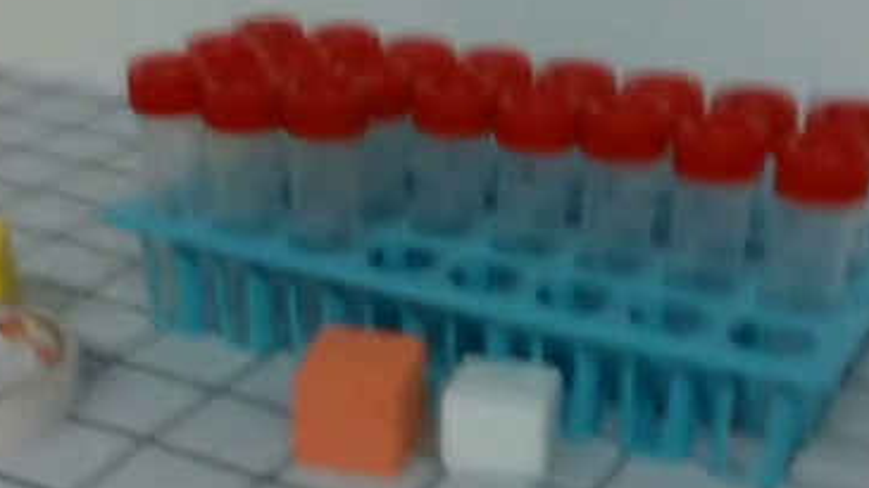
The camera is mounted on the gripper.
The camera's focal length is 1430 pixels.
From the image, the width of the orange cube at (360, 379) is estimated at 43 mm.
